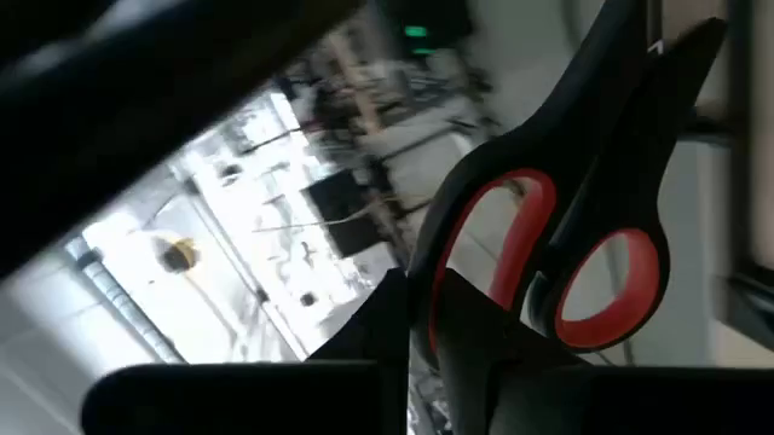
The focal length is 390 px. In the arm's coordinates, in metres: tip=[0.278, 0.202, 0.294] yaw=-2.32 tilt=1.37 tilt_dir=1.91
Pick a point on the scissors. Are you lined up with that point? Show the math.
Scissors: at (546, 242)
Where the gripper would land if it went straight down: (540, 237)
Offset right in the image ≈ 0.001 m
Offset up in the image ≈ -0.001 m
Image right, in the arm's axes = (cos(yaw), sin(yaw)) = (cos(-2.32), sin(-2.32)) = (-0.681, -0.732)
Image up, in the arm's axes = (-sin(yaw), cos(yaw)) = (0.732, -0.681)
Move = offset right * image right + offset up * image up = 0.001 * (-0.681, -0.732) + (-0.001) * (0.732, -0.681) = (-0.001, 0.000) m
New position = tip + move = (0.278, 0.202) + (-0.001, 0.000) = (0.277, 0.202) m
Distance to move = sqrt((-0.001)^2 + 0.000^2) = 0.001 m
Lined up (within 0.02 m)? 0.001 < 0.02, so yes
